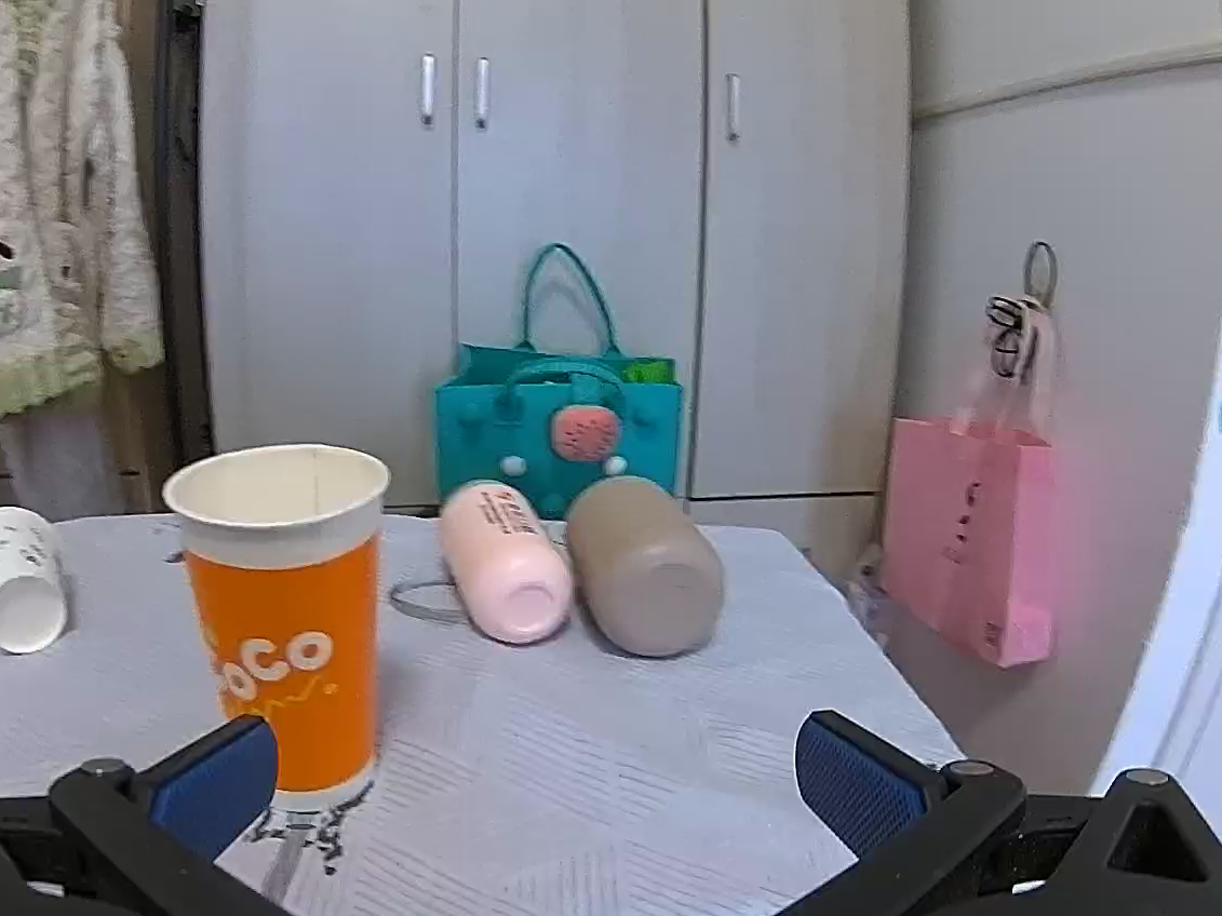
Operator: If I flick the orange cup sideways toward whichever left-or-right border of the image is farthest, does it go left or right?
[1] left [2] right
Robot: 2
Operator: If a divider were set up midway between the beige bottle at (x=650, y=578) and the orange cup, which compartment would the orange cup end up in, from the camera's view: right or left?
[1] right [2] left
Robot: 2
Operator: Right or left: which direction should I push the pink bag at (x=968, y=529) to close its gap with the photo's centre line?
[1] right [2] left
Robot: 2
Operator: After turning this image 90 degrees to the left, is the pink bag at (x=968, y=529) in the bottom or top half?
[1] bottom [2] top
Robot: 2
